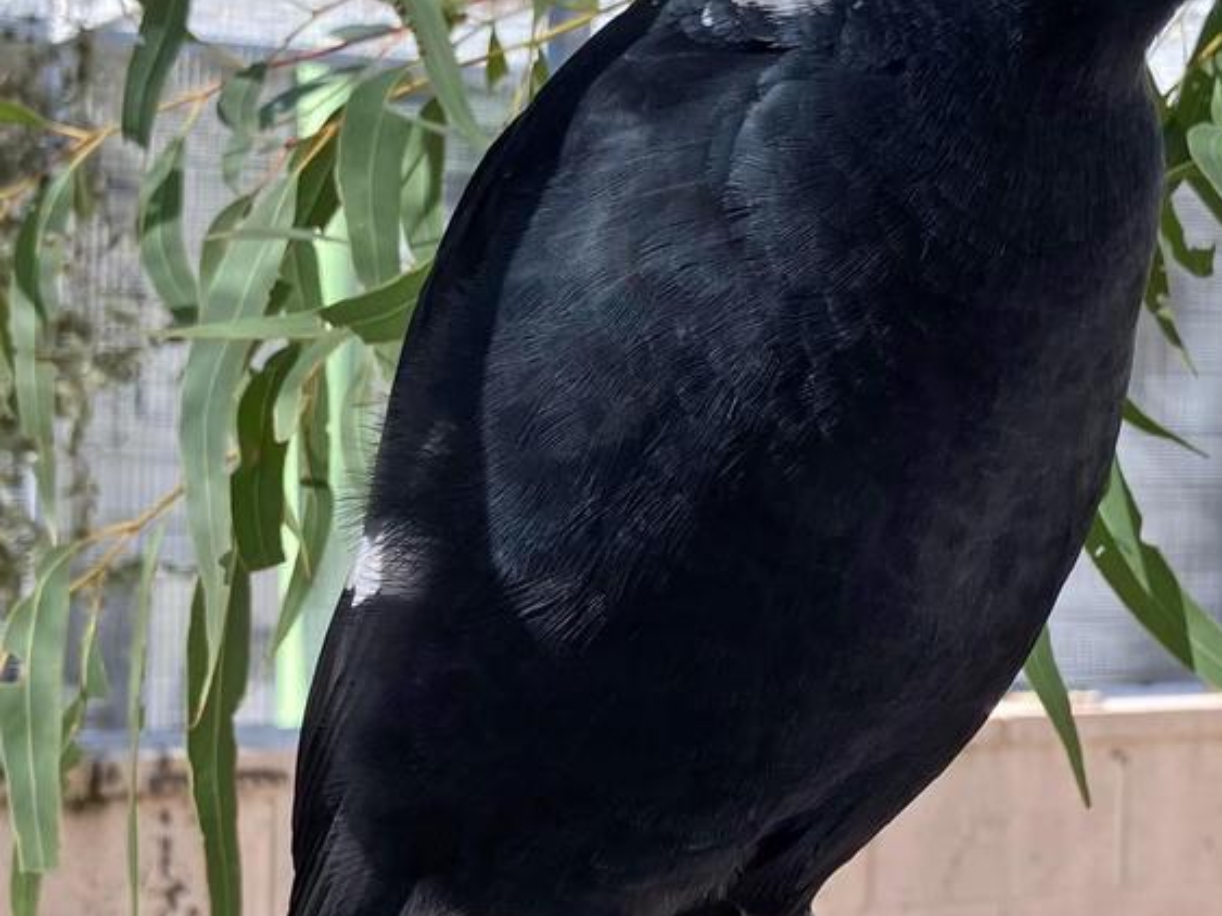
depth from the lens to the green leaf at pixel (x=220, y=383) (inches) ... 27.5
